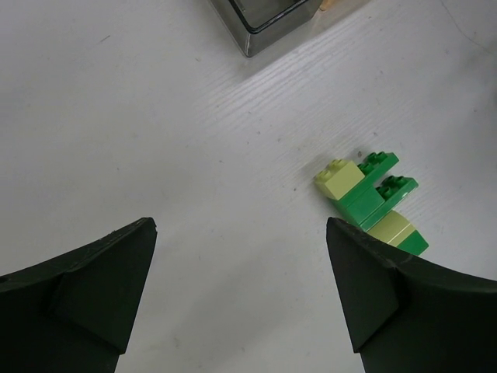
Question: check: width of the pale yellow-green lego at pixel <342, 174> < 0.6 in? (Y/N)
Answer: N

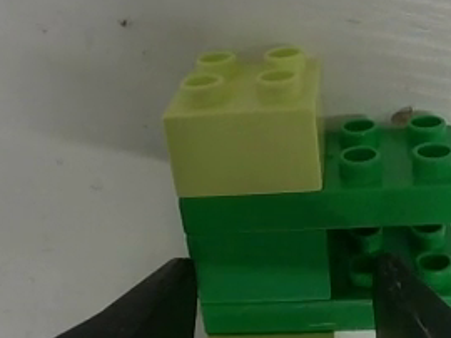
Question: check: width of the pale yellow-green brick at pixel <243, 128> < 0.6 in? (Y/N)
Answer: N

